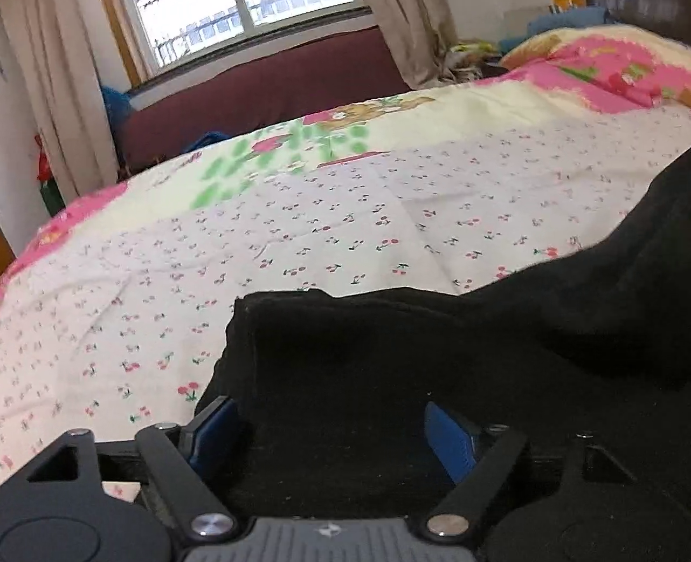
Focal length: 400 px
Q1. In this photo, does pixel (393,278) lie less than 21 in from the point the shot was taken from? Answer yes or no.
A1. yes

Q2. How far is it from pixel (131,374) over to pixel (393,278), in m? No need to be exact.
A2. It comes to 0.20 m.

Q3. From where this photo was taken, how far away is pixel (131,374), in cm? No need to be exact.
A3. Looks like 25 cm.

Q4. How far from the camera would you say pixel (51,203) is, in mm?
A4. The depth is 1994 mm.

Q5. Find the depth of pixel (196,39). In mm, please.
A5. 2067 mm or so.

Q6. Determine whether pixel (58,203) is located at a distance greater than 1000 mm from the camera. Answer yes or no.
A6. yes

